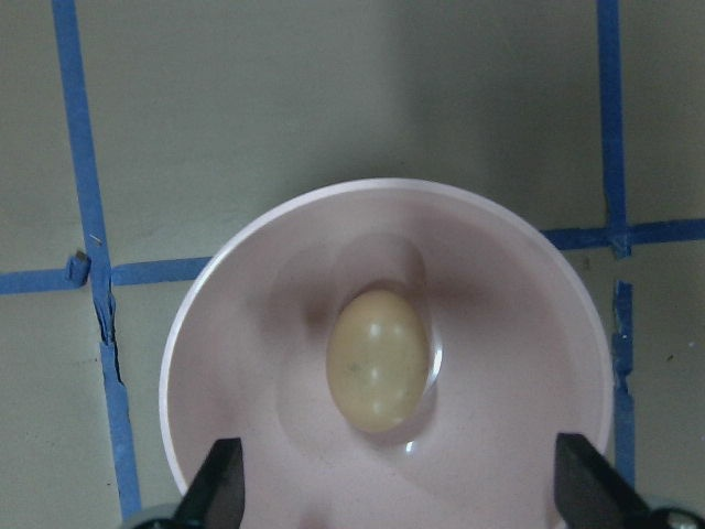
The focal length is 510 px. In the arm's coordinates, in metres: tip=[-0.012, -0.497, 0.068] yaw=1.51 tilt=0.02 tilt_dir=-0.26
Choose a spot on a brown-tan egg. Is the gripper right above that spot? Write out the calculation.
Brown-tan egg: at (377, 358)
Going straight down, the gripper lands at: (387, 401)
Gap right in the image ≈ -0.004 m
Gap up in the image ≈ 0.017 m
Image right, in the arm's axes = (cos(yaw), sin(yaw)) = (cos(1.51), sin(1.51)) = (0.061, 0.998)
Image up, in the arm's axes = (-sin(yaw), cos(yaw)) = (-0.998, 0.061)
Move = gap right * image right + gap up * image up = -0.004 * (0.061, 0.998) + 0.017 * (-0.998, 0.061) = (-0.017, -0.003) m
Goal = tip + move = (-0.012, -0.497) + (-0.017, -0.003) = (-0.029, -0.500) m
Distance to move = sqrt((-0.017)^2 + (-0.003)^2) = 0.017 m
Lined up (within 0.02 m)? 0.017 < 0.02, so yes
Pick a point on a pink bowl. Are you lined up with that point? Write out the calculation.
Pink bowl: at (519, 330)
Going straight down, the gripper lands at: (387, 401)
Gap right in the image ≈ 0.055 m
Gap up in the image ≈ 0.025 m
Image right, in the arm's axes = (cos(yaw), sin(yaw)) = (cos(1.51), sin(1.51)) = (0.061, 0.998)
Image up, in the arm's axes = (-sin(yaw), cos(yaw)) = (-0.998, 0.061)
Move = gap right * image right + gap up * image up = 0.055 * (0.061, 0.998) + 0.025 * (-0.998, 0.061) = (-0.022, 0.056) m
Goal = tip + move = (-0.012, -0.497) + (-0.022, 0.056) = (-0.034, -0.441) m
Distance to move = sqrt((-0.022)^2 + 0.056^2) = 0.060 m
Lined up (within 0.02 m)? 0.060 >= 0.02, so no
